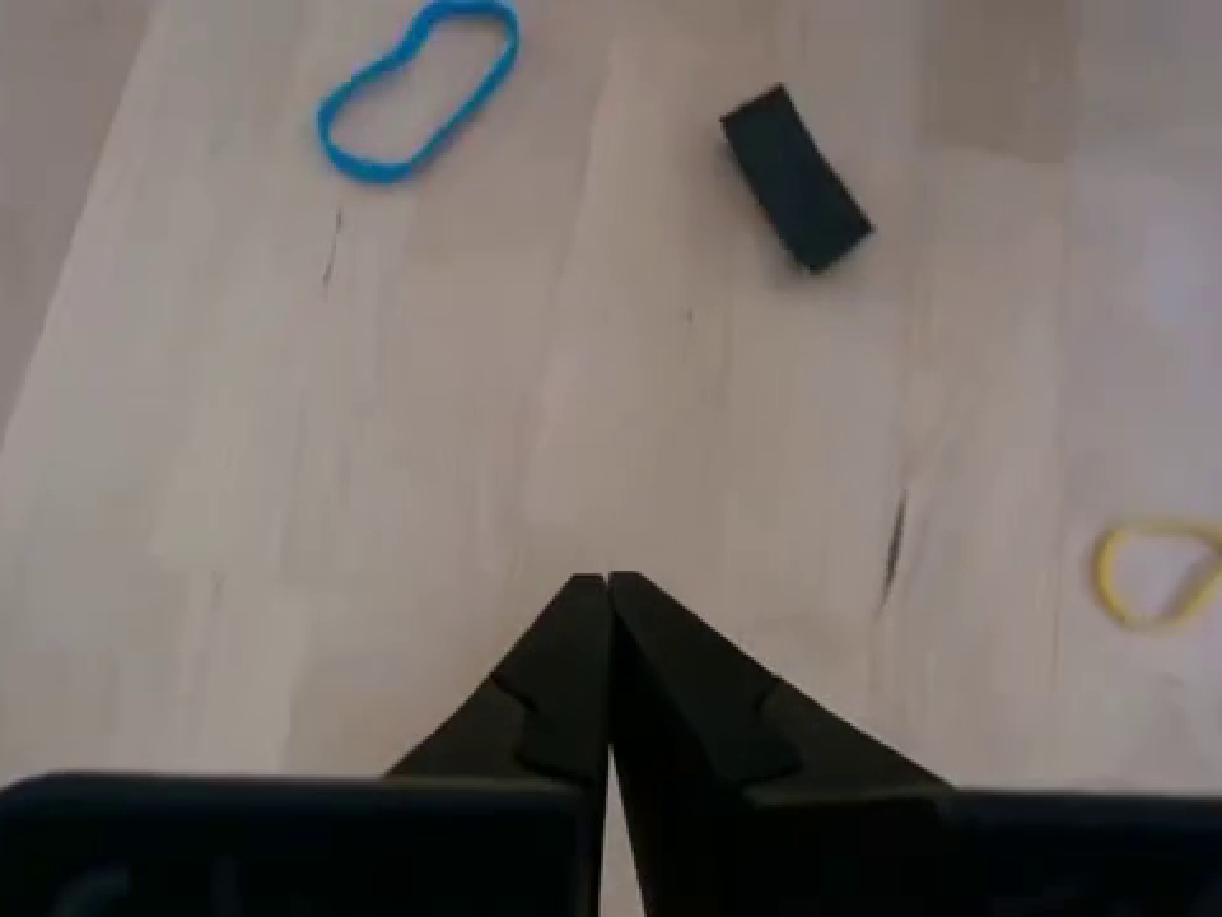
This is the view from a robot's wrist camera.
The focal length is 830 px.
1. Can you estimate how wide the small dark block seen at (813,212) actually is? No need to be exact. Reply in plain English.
I'd say 2 centimeters.
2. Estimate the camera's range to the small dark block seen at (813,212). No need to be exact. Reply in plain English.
22 centimeters or so.
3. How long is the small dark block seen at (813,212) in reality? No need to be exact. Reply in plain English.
It comes to about 5 centimeters.
